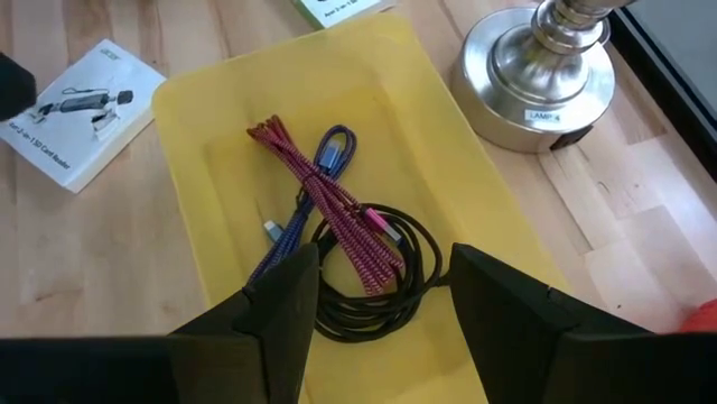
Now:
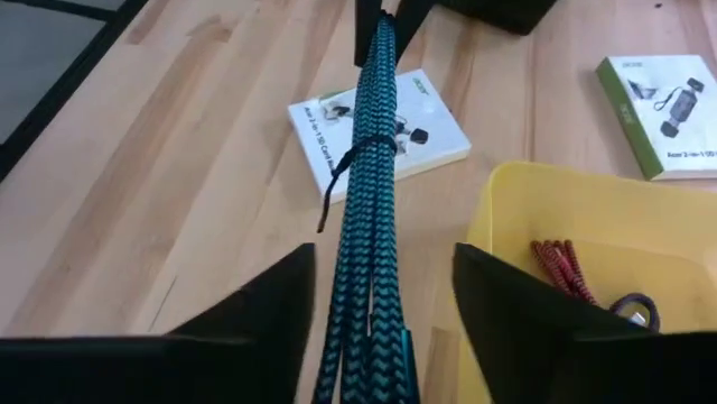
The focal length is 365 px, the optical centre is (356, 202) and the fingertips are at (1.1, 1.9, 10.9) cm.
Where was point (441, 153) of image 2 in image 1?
[149, 100]
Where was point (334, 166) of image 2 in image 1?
[60, 159]
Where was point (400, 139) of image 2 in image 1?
[109, 108]
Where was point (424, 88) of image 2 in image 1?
[114, 54]
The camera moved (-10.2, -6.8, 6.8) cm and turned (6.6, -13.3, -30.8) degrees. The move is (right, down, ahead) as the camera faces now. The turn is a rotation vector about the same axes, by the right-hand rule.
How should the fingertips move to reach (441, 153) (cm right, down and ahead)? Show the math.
Same point in image 1: (149, 100)
Lens distortion: small
Without the rotation = (149, 100) rotated by (-6.6, 13.3, 30.8) degrees = (311, 88)
Disparity in x = 311 − 441 = -130 px
Pixels from centre = 311 − 356 = -45 px
Depth = (focal length × move right − pixels from centre × move ahead) ÷ disparity = (365 × (-10.2) − (-45) × 6.8) ÷ (-130) = (-3723 − (-306)) ÷ (-130) = -3417 ÷ (-130) = 26.3 cm
Right of the camera = (x − centre x) × depth ÷ focal length = (441 − 356) × 26.3 ÷ 365 = 6.1 cm
Down from the camera = (y − centre y) × depth ÷ focal length = (153 − 202) × 26.3 ÷ 365 = -3.5 cm
From the fingertips = (right, down, depth) − fingertips = (6.1, -3.5, 26.3) − (1.1, 1.9, 10.9) = (5.0, -5.4, 15.4) cm
Between the fingers? no
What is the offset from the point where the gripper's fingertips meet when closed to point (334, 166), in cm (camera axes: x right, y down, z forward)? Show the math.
Same point in image 1: (60, 159)
Lens distortion: small
Without the rotation = (60, 159) rotated by (-6.6, 13.3, 30.8) degrees = (224, 99)
Disparity in x = 224 − 334 = -110 px
Pixels from centre = 224 − 356 = -132 px
Depth = (focal length × move right − pixels from centre × move ahead) ÷ disparity = (365 × (-10.2) − (-132) × 6.8) ÷ (-110) = (-3723 − (-897.6)) ÷ (-110) = -2825.4 ÷ (-110) = 25.7 cm
Right of the camera = (x − centre x) × depth ÷ focal length = (334 − 356) × 25.7 ÷ 365 = -1.5 cm
Down from the camera = (y − centre y) × depth ÷ focal length = (166 − 202) × 25.7 ÷ 365 = -2.5 cm
From the fingertips = (right, down, depth) − fingertips = (-1.5, -2.5, 25.7) − (1.1, 1.9, 10.9) = (-2.6, -4.4, 14.8) cm
Between the fingers? no
